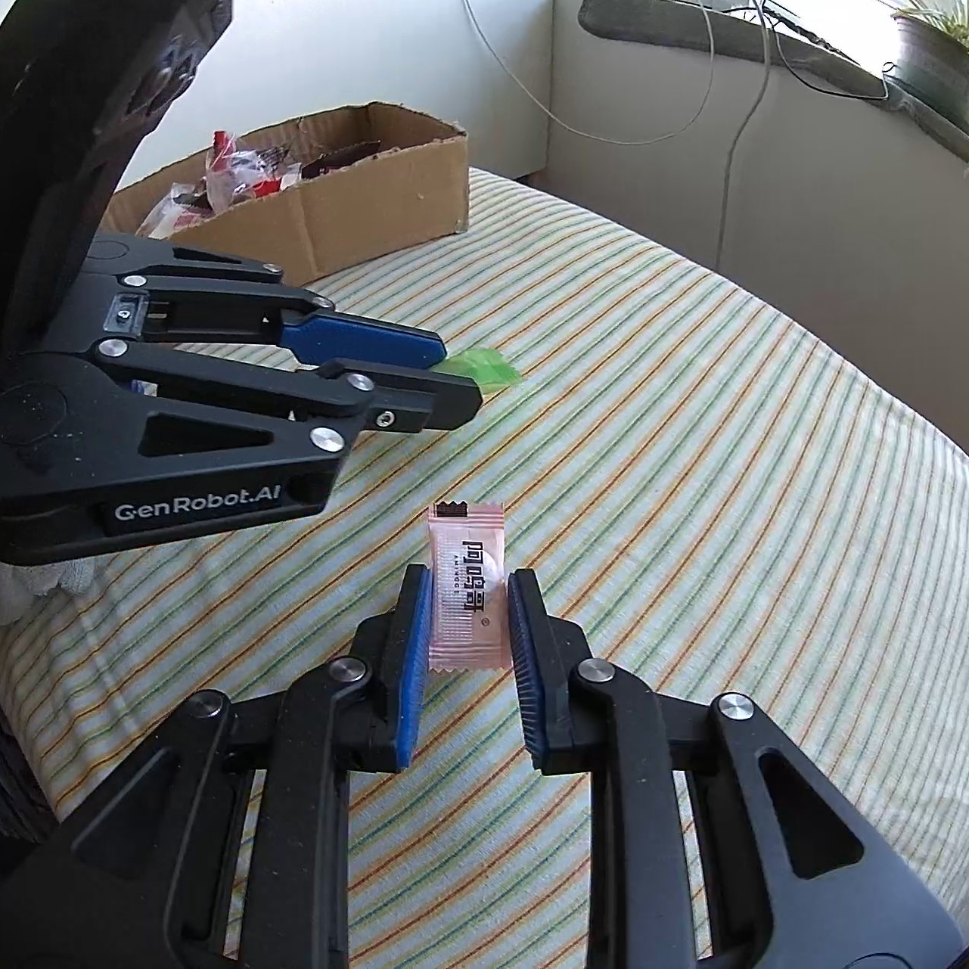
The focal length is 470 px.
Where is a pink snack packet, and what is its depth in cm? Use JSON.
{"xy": [463, 533], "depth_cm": 12.8}
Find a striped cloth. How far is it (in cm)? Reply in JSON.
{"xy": [715, 495], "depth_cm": 15.4}
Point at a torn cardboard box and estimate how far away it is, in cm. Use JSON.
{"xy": [395, 199], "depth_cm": 21.7}
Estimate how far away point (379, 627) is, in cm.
9.7
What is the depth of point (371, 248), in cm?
23.5
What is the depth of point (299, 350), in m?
0.137
